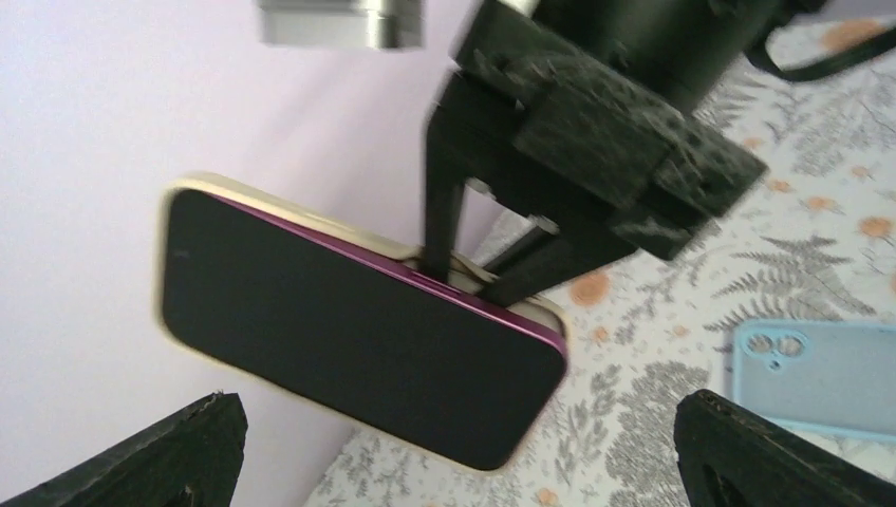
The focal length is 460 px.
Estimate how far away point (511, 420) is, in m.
0.162
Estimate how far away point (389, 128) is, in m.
0.447
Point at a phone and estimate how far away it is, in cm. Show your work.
Pixel: (297, 298)
Opposite edges: (162, 238), (544, 404)
Size in the image = sqrt((544 - 162)**2 + (404 - 238)**2) = 417 px
Actual size ~ 14.5 cm
Distance from the camera = focal length * actual size / size in the image = 460 * 14.5 / 417 = 16.0 cm
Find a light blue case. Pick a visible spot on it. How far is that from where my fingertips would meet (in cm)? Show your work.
Where the fingertips would meet: at (458, 417), depth ~ 9.5 cm
Light blue case: at (813, 367), depth ~ 31.4 cm
Ahead = object depth - fingertip depth = 31.4 - 9.5 = 21.9 cm
Right of the fingertips ~ 25.0 cm
Down from the fingertips ~ 4.5 cm
Straight-line distance = sqrt(ahead**2 + right**2 + down**2) = sqrt(21.9**2 + 25.0**2 + 4.5**2) = 33.5 cm
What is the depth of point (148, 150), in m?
0.321
